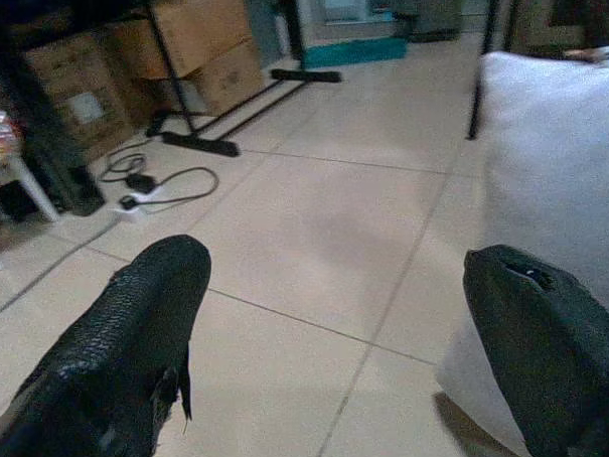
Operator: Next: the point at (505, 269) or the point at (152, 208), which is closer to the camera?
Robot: The point at (505, 269).
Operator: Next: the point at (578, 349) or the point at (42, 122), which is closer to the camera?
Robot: The point at (578, 349).
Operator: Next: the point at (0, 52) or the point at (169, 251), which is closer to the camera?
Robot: The point at (169, 251).
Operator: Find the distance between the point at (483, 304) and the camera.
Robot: About 9.2 cm.
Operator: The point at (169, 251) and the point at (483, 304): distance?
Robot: About 7.0 cm.
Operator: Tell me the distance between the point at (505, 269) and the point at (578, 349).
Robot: About 1.9 cm.
